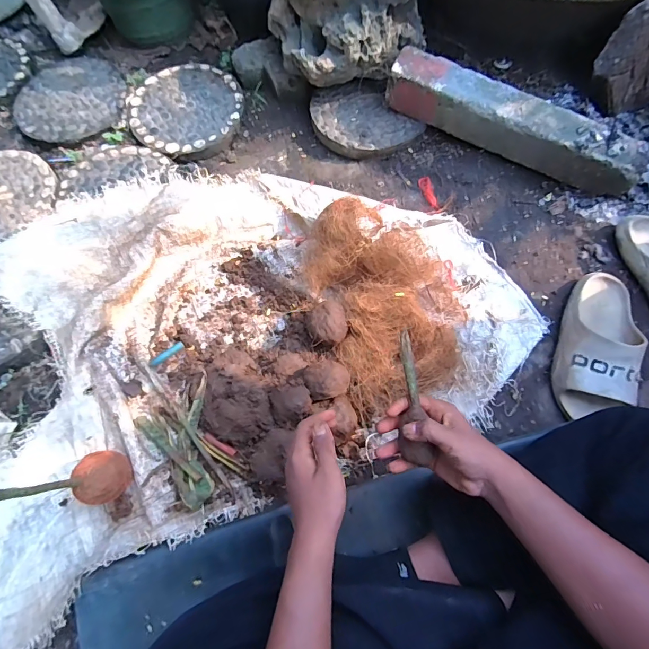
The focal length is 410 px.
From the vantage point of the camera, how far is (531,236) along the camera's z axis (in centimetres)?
75.5

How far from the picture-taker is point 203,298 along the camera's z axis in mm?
760

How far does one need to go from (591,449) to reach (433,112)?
67.2 cm

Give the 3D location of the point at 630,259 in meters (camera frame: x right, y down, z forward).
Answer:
(0.544, -0.114, 0.707)

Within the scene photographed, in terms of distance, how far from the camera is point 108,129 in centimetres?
91.6

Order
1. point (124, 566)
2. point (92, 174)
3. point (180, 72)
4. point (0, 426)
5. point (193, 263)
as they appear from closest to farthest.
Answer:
point (124, 566), point (0, 426), point (193, 263), point (92, 174), point (180, 72)

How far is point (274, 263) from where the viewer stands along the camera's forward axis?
0.782 m

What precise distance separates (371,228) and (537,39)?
625 millimetres

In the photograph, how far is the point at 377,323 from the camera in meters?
0.636

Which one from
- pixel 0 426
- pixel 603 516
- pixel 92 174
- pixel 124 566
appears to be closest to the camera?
pixel 603 516

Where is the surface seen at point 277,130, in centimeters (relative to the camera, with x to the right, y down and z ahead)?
(-10.0, -41.7, 91.6)

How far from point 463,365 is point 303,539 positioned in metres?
0.372

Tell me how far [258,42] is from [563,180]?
0.732 metres

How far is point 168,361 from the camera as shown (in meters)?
0.711

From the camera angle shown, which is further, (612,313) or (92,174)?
(92,174)

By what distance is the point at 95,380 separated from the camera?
0.671 metres

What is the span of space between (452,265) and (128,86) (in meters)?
0.817

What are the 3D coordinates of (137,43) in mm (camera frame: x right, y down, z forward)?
(-439, -661, 1028)

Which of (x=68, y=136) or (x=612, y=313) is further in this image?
(x=68, y=136)

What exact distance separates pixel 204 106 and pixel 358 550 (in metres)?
0.921

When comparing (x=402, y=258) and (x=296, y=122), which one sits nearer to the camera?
(x=402, y=258)

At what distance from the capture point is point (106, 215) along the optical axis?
32.26 inches

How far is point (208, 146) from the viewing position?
890 millimetres
